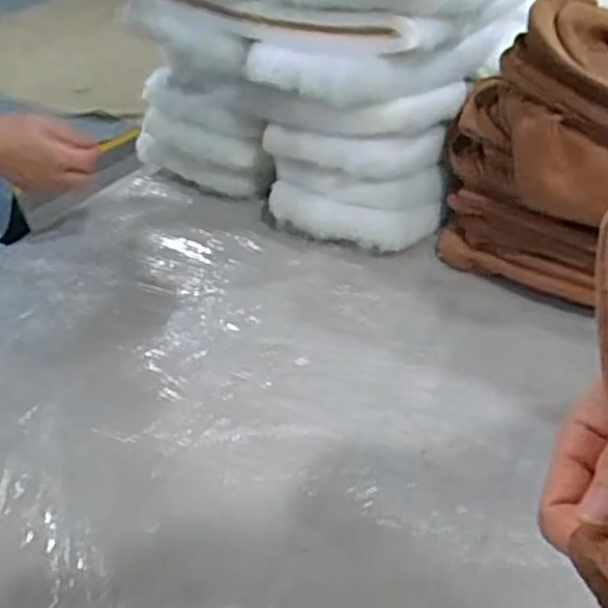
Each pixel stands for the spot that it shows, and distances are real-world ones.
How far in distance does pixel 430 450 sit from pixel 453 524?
0.09 metres

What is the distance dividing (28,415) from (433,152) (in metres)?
0.60

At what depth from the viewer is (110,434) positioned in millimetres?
752

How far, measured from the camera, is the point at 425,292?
0.94 meters

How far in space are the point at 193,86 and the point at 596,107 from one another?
0.56m

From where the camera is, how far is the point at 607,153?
0.79 metres

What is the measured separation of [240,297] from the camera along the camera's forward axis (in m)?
0.93

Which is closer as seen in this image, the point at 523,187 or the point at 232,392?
the point at 232,392

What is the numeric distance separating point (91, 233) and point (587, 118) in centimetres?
68.1

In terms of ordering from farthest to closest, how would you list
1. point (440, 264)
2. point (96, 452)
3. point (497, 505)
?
point (440, 264) → point (96, 452) → point (497, 505)

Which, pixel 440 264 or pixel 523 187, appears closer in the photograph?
pixel 523 187

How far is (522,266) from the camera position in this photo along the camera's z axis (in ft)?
3.01

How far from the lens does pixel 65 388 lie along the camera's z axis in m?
0.80

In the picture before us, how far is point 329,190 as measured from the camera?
3.223 feet

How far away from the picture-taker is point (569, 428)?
30.7 centimetres

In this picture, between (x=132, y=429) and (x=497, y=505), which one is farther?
(x=132, y=429)

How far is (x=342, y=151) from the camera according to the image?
94.4 centimetres

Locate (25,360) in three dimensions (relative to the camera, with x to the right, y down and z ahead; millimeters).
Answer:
(-310, 64, 838)

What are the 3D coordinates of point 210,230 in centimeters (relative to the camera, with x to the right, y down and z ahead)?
(-13.4, -10.7, 106.9)

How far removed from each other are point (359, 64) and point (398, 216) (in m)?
0.21

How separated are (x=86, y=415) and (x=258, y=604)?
0.29 metres

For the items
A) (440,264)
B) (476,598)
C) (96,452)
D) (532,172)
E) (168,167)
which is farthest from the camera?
(168,167)

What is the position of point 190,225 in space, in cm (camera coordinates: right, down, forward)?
(-16.5, -11.5, 107.4)
